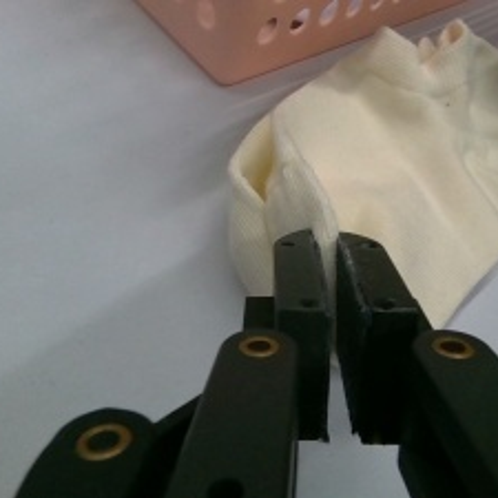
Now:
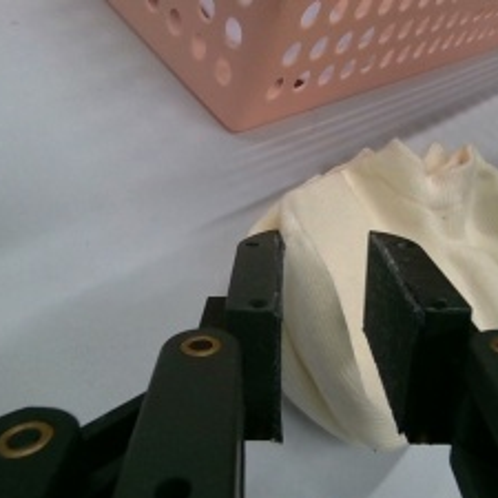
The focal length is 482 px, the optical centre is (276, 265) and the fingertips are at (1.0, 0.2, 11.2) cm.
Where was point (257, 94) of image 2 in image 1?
[248, 38]
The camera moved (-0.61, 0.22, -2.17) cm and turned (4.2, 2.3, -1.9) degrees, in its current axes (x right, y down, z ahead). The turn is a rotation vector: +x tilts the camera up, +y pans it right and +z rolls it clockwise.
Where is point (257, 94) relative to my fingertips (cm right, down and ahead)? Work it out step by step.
Same point in image 1: (248, 38)
Lens distortion: small
Without the rotation = (248, 38) rotated by (-4.2, -2.3, 1.9) degrees = (236, 78)
Parallax in x = 236 - 257 = -21 px
Pixels from centre = 236 - 276 = -40 px
Depth = (focal length × move right - pixels from centre × move ahead) / parallax = (482 × (-0.61) - (-40) × (-2.17)) / (-21) = (-294.02 - 86.8) / (-21) = -380.82 / (-21) = 18.1 cm
Right of the camera = (x - centre x) × depth / focal length = (257 - 276) × 18.1 / 482 = -0.7 cm
Down from the camera = (y - centre y) × depth / focal length = (94 - 265) × 18.1 / 482 = -6.4 cm
Offset = (right, down, depth) - fingertips = (-0.7, -6.4, 18.1) - (1.0, 0.2, 11.2) = (-1.7, -6.6, 6.9) cm
Between the fingers? no
